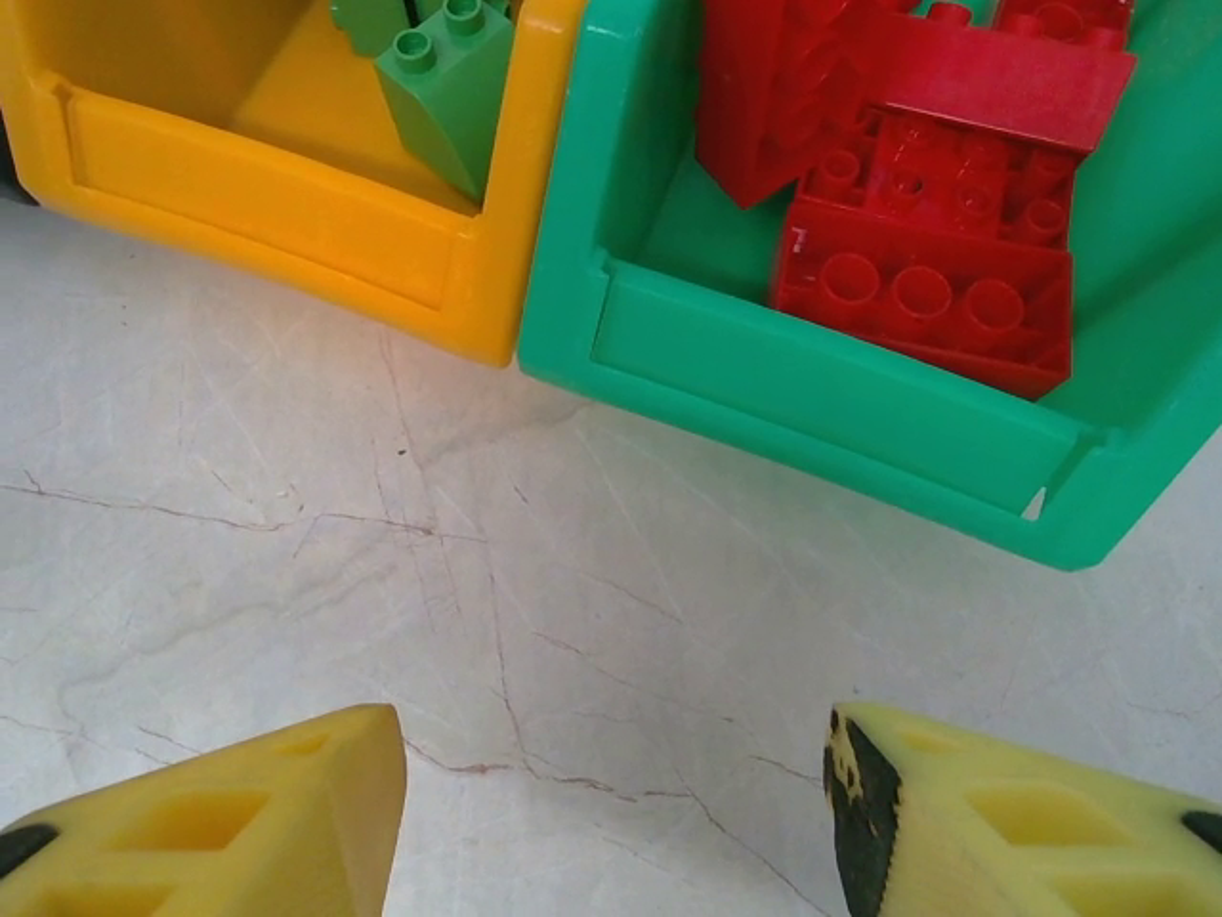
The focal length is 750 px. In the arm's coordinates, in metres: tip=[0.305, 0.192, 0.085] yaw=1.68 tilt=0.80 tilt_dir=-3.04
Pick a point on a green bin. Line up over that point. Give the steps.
Green bin: pixel (821, 400)
Spot straight below the gripper: (610, 738)
Gap right in the image ≈ 0.041 m
Gap up in the image ≈ 0.061 m
Image right, in the arm's axes = (cos(yaw), sin(yaw)) = (cos(1.68), sin(1.68)) = (-0.109, 0.994)
Image up, in the arm's axes = (-sin(yaw), cos(yaw)) = (-0.994, -0.109)
Move = gap right × image right + gap up × image up = 0.041 × (-0.109, 0.994) + 0.061 × (-0.994, -0.109) = (-0.065, 0.034) m
Goal = tip + move = (0.305, 0.192) + (-0.065, 0.034) = (0.240, 0.226) m
Distance to move = √((-0.065)² + 0.034²) = 0.073 m
Lined up before moving (within 0.02 m)? 0.073 ≥ 0.02, so no
